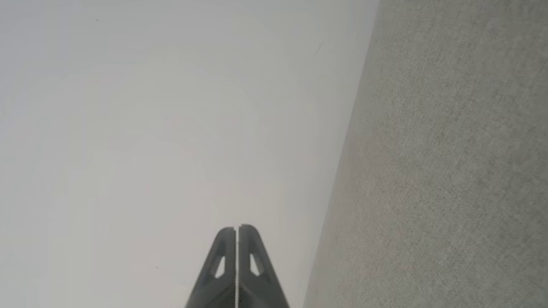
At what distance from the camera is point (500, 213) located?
17.4cm

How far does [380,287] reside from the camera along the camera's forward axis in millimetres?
291

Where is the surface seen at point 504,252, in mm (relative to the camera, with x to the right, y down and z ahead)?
(117, 50, 170)

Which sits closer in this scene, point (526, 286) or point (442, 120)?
point (526, 286)

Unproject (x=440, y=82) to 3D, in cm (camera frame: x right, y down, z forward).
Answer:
(11.2, -4.8, 23.3)

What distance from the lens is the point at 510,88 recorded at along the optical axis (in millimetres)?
176

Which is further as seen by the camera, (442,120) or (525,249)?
(442,120)

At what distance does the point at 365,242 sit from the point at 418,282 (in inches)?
3.61

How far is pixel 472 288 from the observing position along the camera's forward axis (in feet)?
0.615

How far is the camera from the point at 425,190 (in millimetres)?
238

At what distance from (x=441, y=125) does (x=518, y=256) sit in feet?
0.312

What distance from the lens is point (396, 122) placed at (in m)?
0.288

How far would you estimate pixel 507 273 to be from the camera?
16.7cm

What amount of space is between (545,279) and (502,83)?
0.099 m

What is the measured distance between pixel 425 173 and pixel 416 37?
111 mm

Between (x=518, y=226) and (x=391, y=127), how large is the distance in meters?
0.146

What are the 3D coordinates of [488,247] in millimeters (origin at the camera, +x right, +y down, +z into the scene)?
(115, 50, 179)

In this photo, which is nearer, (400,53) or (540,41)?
(540,41)

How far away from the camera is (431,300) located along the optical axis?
0.726 ft

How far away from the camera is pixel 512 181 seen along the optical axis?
0.169 metres

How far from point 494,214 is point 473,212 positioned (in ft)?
0.044
